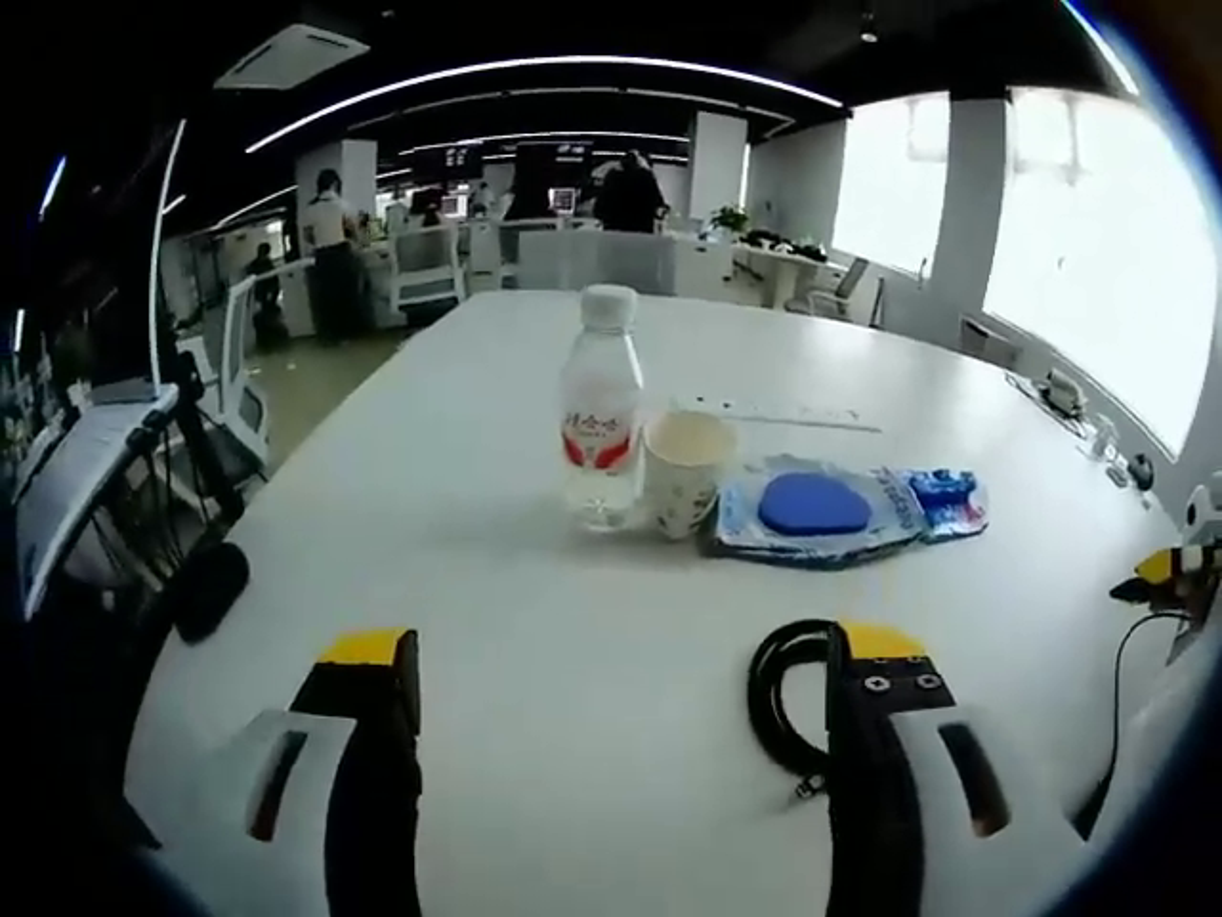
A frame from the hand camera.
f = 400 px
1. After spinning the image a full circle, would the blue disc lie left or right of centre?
right
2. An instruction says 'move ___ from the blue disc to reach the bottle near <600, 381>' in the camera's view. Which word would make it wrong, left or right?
right
